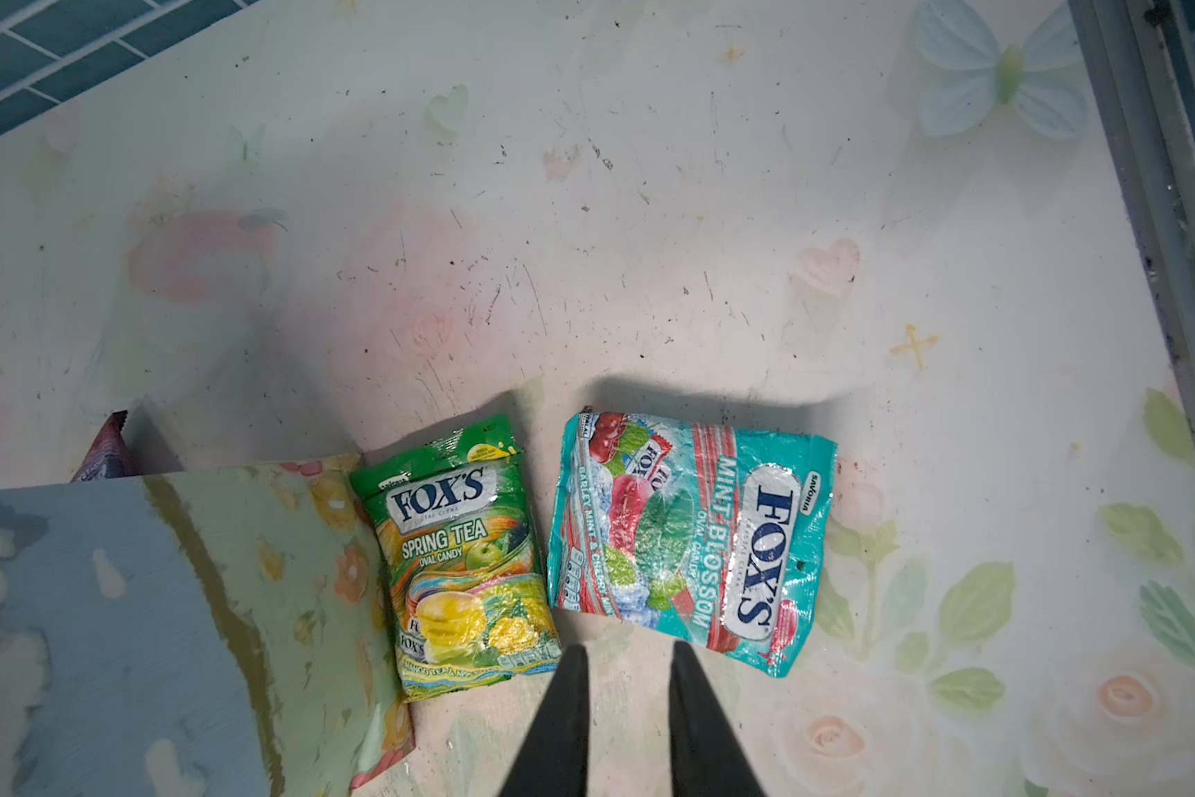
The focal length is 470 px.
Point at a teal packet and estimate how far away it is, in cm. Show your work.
Position in the image: (690, 509)
Endpoints: (554, 526), (822, 560)
Span in the image = √((822 − 554)² + (560 − 526)²) = 270 px
Physical span ≈ 16.3 cm
Depth = focal length × physical span ÷ span in the image = 470 × 16.3 ÷ 270 = 28.4 cm
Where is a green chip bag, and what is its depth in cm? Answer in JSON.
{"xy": [446, 497], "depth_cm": 31.2}
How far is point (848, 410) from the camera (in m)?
0.287
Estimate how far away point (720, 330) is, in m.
0.306
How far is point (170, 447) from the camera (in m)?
0.409
